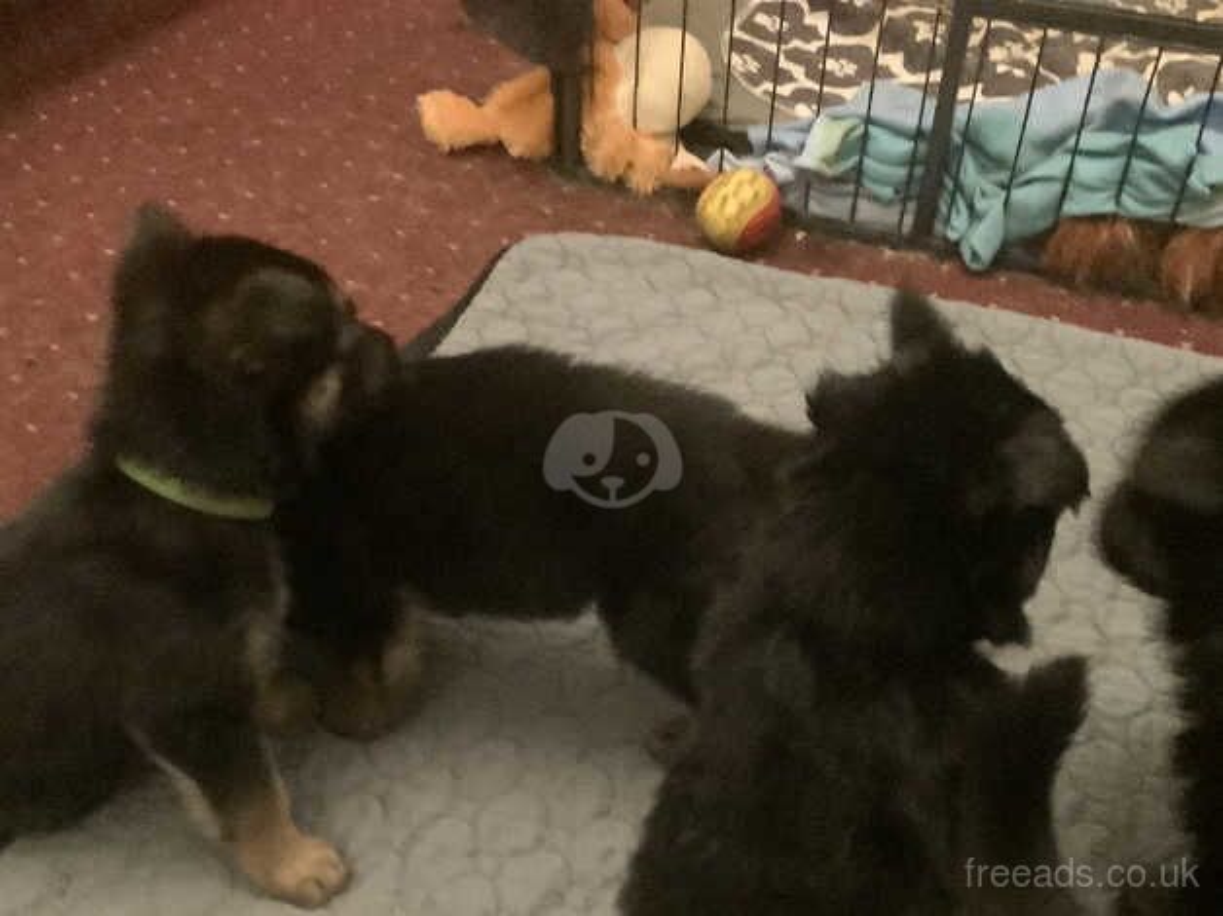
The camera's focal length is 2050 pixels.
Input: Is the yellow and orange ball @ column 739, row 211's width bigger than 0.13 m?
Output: no
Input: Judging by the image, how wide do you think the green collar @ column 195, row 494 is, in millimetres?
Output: 11 mm
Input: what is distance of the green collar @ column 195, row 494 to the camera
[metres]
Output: 0.989 m
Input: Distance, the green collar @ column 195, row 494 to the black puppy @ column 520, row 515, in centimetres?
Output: 16.4 cm
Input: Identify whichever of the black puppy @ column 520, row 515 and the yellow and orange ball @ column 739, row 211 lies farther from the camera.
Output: the yellow and orange ball
